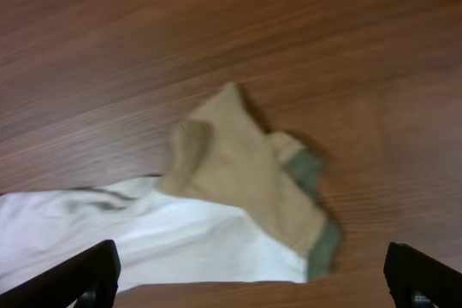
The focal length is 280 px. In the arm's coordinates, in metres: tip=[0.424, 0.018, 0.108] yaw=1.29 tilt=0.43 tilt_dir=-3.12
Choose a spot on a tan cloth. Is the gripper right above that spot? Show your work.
Tan cloth: at (223, 170)
Where the gripper would land: (279, 196)
Error right in the image ≈ -0.045 m
Error up in the image ≈ 0.019 m
Image right, in the arm's axes = (cos(yaw), sin(yaw)) = (cos(1.29), sin(1.29)) = (0.277, 0.961)
Image up, in the arm's axes = (-sin(yaw), cos(yaw)) = (-0.961, 0.277)
Move = error right · image right + error up · image up = -0.045 · (0.277, 0.961) + 0.019 · (-0.961, 0.277) = (-0.031, -0.038) m
New position = tip + move = (0.424, 0.018) + (-0.031, -0.038) = (0.393, -0.020) m
Length of the move = √((-0.031)² + (-0.038)²) = 0.049 m
Lined up (within 0.02 m)? 0.049 ≥ 0.02, so no
